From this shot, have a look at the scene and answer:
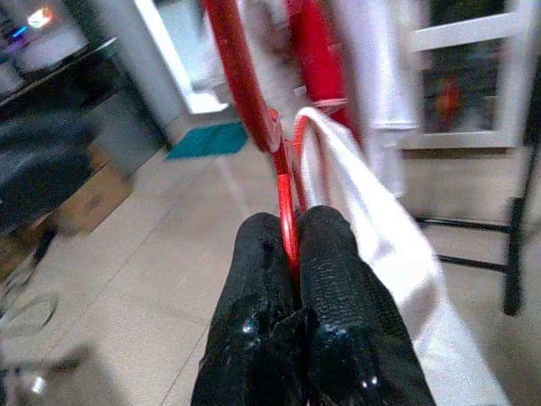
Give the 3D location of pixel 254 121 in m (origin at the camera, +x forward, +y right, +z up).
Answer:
(0.069, -0.003, 0.016)

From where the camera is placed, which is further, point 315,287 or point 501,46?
point 501,46

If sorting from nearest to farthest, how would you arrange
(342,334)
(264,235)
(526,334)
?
(342,334) < (264,235) < (526,334)

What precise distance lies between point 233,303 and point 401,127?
64.9 centimetres

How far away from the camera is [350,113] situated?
69.2cm

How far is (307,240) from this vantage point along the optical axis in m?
0.078

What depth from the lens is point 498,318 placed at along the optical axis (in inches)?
33.01

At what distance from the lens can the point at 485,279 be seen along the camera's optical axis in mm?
894

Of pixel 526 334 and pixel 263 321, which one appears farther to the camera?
pixel 526 334

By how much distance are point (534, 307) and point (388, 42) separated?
2.356 ft

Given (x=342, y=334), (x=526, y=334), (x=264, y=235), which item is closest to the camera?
(x=342, y=334)

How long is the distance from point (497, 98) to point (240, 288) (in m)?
1.207

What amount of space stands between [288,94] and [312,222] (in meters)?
0.705

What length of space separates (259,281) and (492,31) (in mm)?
1137

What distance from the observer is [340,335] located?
5.6 cm

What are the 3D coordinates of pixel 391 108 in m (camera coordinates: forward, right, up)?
(0.646, 0.223, 0.173)

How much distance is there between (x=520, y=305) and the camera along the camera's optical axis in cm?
84.2

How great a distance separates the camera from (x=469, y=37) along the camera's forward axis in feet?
3.119

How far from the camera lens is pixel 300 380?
2.39 inches

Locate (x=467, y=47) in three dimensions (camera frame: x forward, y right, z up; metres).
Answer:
(0.968, 0.545, 0.430)

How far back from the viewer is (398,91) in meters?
0.634

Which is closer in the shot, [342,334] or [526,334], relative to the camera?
[342,334]
